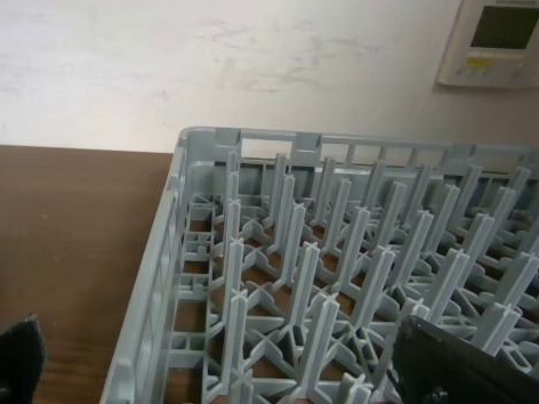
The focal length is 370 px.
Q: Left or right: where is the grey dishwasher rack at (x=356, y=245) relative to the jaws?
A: right
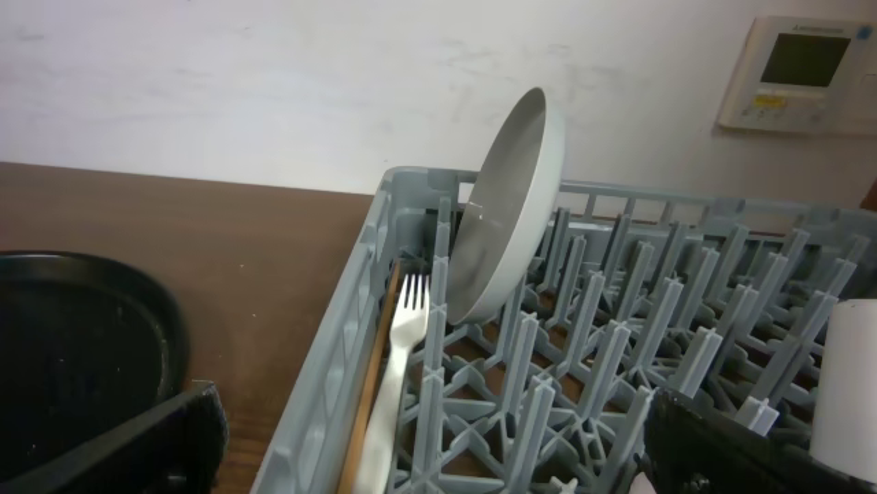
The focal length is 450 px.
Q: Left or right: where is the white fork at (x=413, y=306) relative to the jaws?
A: left
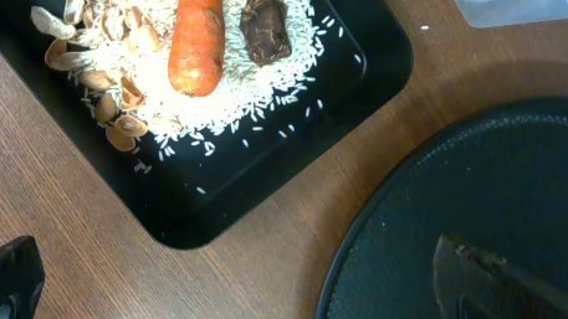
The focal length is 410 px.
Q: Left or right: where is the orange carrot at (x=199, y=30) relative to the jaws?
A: left
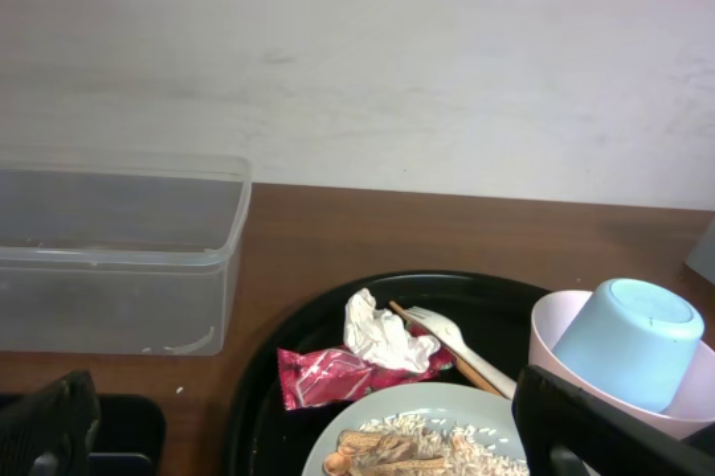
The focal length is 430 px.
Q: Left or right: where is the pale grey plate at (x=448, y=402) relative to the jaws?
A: right
